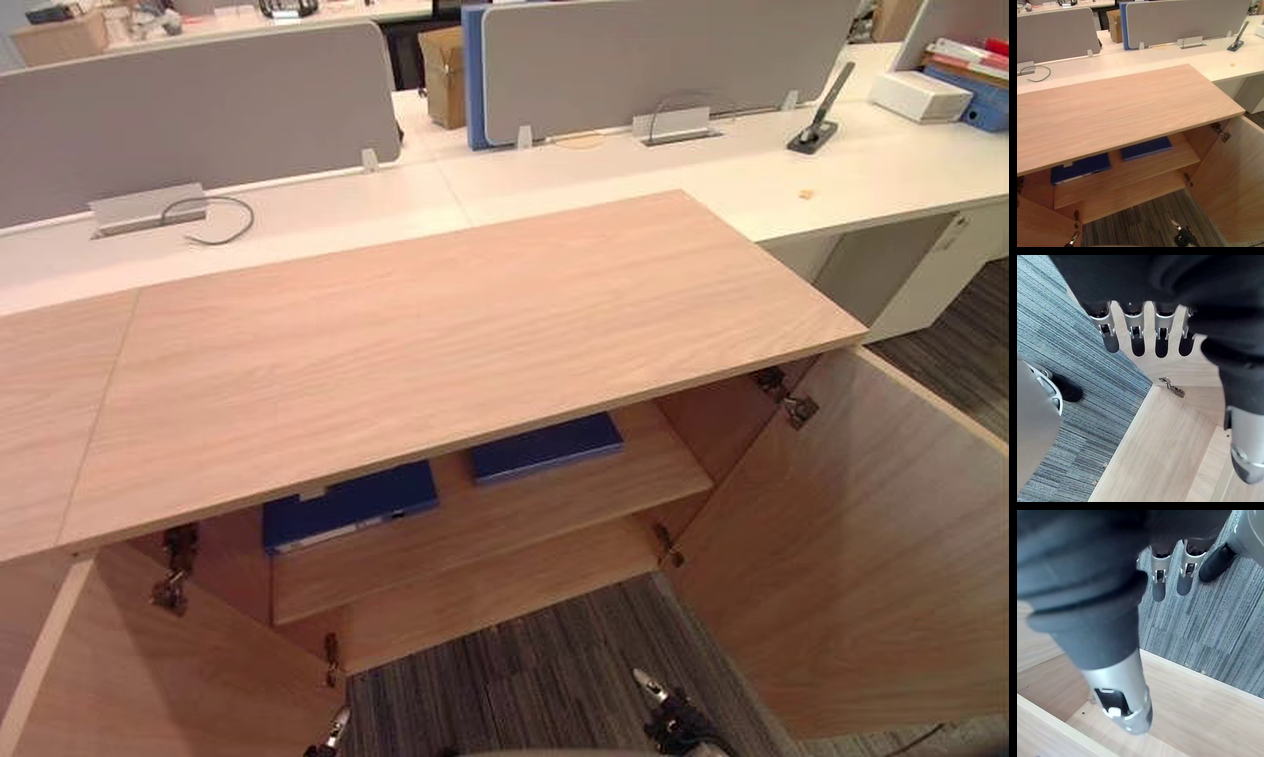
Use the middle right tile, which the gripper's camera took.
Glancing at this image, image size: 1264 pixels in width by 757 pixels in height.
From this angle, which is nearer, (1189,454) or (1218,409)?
(1218,409)

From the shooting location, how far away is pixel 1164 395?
0.598m

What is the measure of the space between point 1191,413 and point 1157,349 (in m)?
0.530

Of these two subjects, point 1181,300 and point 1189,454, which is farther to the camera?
point 1189,454

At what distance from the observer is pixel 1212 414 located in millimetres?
543

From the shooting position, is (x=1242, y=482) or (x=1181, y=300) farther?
(x=1242, y=482)

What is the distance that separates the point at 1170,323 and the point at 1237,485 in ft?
0.837

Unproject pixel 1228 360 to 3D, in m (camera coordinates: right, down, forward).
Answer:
(0.027, -0.006, 0.046)

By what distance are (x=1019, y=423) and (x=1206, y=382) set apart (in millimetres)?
316

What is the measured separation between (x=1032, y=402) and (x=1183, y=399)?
492 millimetres

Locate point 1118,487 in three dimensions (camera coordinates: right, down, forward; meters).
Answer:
(-0.073, 0.370, 0.537)

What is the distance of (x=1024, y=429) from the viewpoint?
16.3 cm

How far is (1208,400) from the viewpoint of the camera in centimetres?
43.8

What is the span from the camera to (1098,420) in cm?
59.3

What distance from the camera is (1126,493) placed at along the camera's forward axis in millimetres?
543

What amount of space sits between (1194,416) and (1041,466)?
56.2cm

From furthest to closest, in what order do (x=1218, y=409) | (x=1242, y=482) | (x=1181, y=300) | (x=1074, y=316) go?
(x=1074, y=316)
(x=1218, y=409)
(x=1242, y=482)
(x=1181, y=300)

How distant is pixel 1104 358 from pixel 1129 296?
1.827 ft

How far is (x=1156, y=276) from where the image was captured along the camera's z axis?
0.170 feet

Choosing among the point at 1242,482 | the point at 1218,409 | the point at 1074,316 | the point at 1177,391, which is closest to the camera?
the point at 1242,482

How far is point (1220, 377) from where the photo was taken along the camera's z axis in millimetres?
54

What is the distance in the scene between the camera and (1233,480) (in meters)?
0.221

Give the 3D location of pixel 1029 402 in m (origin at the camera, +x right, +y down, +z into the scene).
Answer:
(-0.116, 0.025, 0.179)
